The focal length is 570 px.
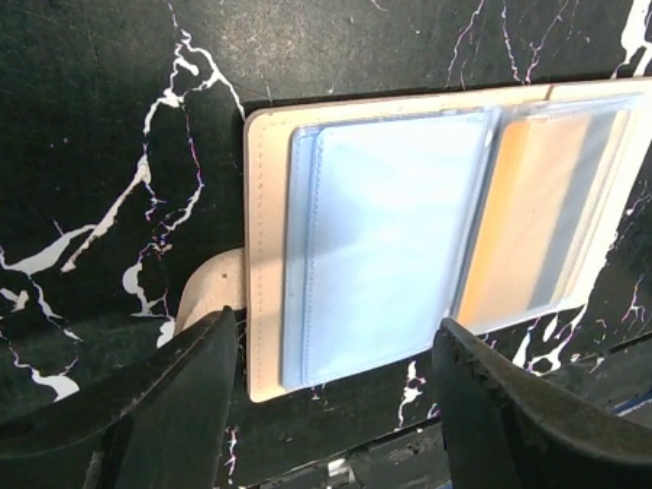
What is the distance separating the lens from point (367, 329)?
0.655 ft

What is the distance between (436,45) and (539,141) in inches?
2.07

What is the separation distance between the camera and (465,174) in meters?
0.179

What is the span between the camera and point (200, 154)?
0.470 ft

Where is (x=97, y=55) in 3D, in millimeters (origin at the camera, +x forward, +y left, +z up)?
(121, 48, 40)

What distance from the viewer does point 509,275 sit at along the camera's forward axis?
0.718 ft

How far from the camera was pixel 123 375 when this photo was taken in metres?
0.100

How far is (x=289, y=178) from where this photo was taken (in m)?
0.153

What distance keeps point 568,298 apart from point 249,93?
0.177m

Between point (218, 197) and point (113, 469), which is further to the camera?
point (218, 197)

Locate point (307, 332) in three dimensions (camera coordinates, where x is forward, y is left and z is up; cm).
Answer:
(18.8, 0.6, -2.9)

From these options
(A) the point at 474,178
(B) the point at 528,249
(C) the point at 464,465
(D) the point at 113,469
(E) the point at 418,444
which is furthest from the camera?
(E) the point at 418,444

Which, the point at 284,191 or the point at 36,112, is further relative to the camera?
the point at 284,191

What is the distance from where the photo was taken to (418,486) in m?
0.300

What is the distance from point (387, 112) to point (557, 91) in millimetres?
63

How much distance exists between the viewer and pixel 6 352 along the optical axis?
149 mm

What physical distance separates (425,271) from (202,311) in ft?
0.252

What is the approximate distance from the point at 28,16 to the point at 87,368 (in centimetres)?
9.6

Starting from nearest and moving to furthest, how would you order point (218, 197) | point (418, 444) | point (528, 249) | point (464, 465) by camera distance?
1. point (464, 465)
2. point (218, 197)
3. point (528, 249)
4. point (418, 444)

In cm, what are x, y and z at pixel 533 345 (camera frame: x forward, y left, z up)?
(27.1, -10.1, -4.9)

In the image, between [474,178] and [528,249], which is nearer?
[474,178]

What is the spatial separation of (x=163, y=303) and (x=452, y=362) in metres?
0.085

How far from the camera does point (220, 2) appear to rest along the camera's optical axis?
12.6cm
